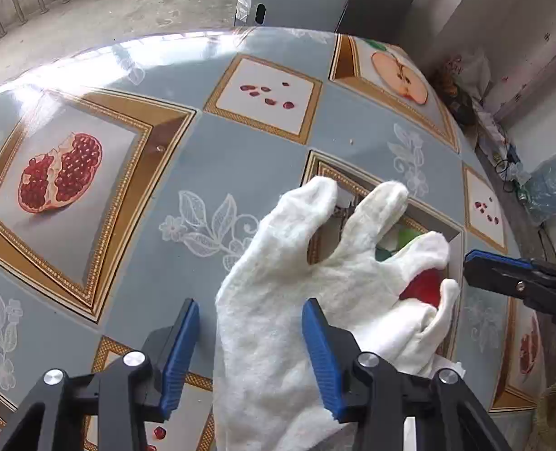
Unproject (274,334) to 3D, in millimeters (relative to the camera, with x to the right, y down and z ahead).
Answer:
(-1, 48, 118)

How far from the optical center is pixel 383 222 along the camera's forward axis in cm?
15.5

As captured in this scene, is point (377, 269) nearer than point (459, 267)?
Yes

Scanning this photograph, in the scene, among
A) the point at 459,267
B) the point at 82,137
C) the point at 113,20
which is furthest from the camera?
the point at 113,20

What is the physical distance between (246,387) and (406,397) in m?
0.068

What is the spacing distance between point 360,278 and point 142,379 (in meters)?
0.111

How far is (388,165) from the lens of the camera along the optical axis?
0.181 meters

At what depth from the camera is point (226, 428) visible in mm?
96

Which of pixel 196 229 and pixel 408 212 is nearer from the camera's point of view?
pixel 196 229

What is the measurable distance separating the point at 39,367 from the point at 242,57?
24.2 cm

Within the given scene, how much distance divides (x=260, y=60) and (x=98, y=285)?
0.189 metres

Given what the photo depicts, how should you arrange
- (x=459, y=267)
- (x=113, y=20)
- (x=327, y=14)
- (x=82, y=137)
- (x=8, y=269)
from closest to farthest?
(x=8, y=269) → (x=82, y=137) → (x=459, y=267) → (x=327, y=14) → (x=113, y=20)

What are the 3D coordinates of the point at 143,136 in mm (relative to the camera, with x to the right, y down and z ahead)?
(-78, -54, 146)

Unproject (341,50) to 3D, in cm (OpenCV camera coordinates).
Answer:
(6.2, -16.0, 21.7)

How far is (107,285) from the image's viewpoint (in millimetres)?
116

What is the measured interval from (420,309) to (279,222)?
9.0 centimetres

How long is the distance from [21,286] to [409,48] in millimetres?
1369

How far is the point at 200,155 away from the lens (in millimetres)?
150

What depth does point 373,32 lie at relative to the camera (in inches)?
29.54

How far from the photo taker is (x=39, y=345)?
0.095 meters

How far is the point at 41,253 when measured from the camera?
11.0 centimetres

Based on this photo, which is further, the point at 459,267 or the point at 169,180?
the point at 459,267

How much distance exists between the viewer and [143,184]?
0.449 ft
